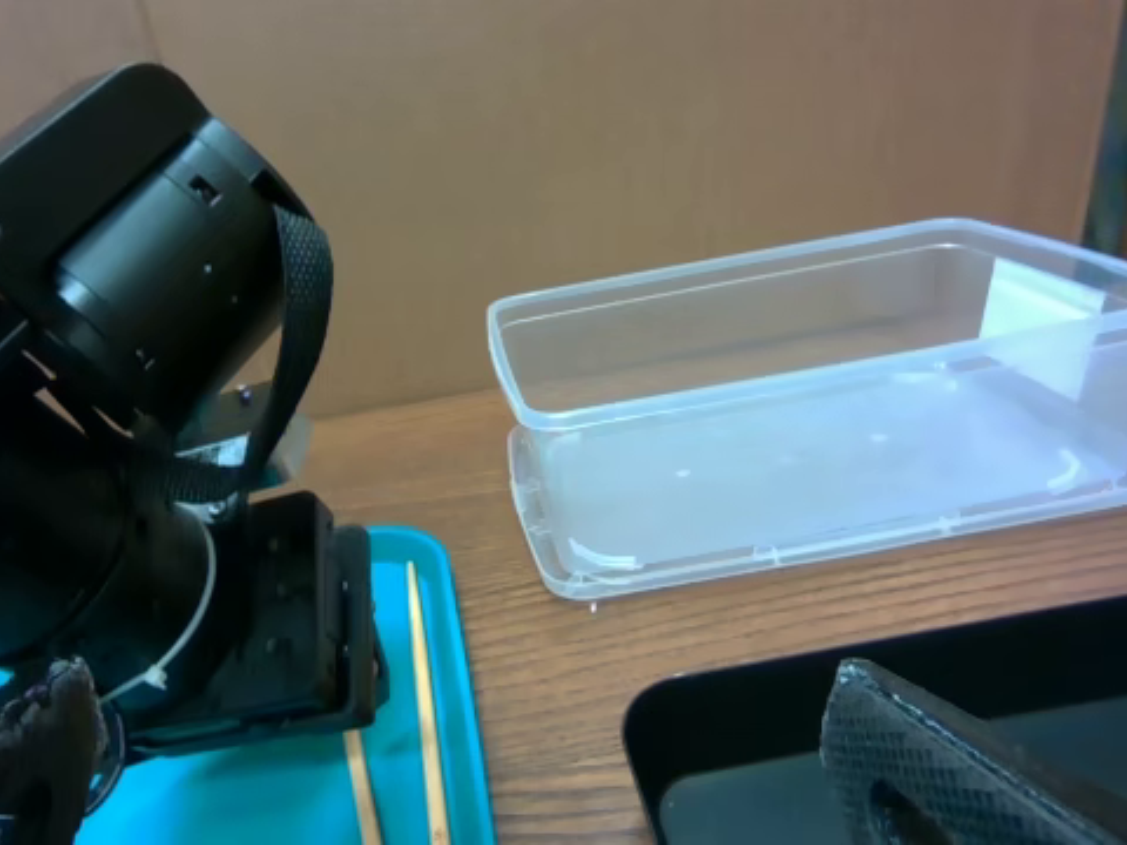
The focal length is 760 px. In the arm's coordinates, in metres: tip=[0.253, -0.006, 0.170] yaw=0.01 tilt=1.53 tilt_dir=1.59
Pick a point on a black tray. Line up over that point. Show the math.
Black tray: pixel (1088, 677)
Spot straight below the gripper: below the image
Offset right in the image ≈ 0.202 m
Offset up in the image ≈ 0.137 m
Image right, in the arm's axes = (cos(yaw), sin(yaw)) = (cos(0.01), sin(0.01)) = (1.000, 0.010)
Image up, in the arm's axes = (-sin(yaw), cos(yaw)) = (-0.010, 1.000)
Move = offset right × image right + offset up × image up = 0.202 × (1.000, 0.010) + 0.137 × (-0.010, 1.000) = (0.201, 0.139) m
Goal = tip + move = (0.253, -0.006) + (0.201, 0.139) = (0.454, 0.133) m
Distance to move = √(0.201² + 0.139²) = 0.244 m
Lined up before moving (within 0.02 m)? 0.244 ≥ 0.02, so no
